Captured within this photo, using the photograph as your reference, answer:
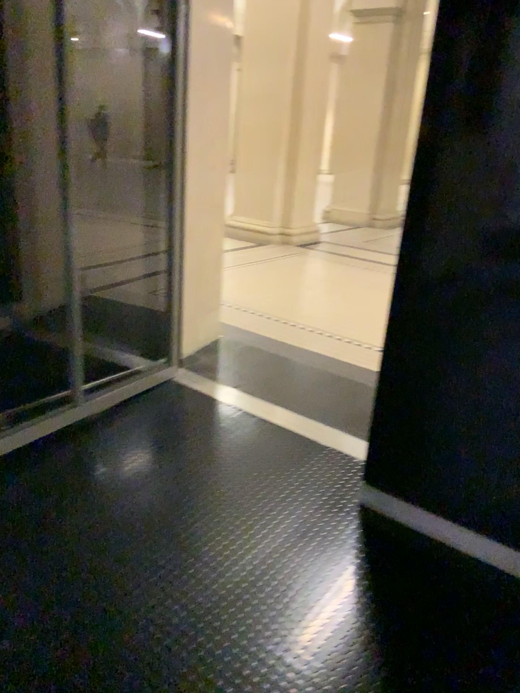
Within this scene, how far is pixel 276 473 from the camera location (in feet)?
8.14

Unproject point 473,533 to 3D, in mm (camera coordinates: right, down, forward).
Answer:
(755, 683, 2025)

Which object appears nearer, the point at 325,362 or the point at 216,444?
the point at 216,444

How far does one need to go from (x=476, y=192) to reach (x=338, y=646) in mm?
1428

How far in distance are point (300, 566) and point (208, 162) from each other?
231cm

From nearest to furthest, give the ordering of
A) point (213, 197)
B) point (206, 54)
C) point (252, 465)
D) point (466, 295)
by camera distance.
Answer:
point (466, 295) → point (252, 465) → point (206, 54) → point (213, 197)

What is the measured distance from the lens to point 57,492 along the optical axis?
7.50ft

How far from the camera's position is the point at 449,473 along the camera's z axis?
204 cm

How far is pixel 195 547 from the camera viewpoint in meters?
2.06

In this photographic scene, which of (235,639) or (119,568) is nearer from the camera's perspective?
(235,639)

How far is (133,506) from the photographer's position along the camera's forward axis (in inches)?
88.7

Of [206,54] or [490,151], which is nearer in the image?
[490,151]

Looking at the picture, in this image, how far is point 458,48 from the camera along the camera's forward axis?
5.57ft

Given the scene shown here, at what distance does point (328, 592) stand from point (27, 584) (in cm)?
98

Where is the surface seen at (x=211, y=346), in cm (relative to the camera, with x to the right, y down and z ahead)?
(-32, 5, 381)

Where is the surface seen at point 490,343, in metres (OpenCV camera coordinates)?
(0.74, 0.02, 1.85)

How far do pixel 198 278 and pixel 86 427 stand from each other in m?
1.20

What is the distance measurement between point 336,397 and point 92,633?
71.9 inches

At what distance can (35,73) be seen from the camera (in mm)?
2258

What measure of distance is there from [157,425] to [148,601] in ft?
3.55

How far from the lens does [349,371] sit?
3.54 m

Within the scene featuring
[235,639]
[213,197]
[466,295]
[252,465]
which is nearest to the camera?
[235,639]

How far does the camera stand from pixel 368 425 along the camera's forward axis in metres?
2.28
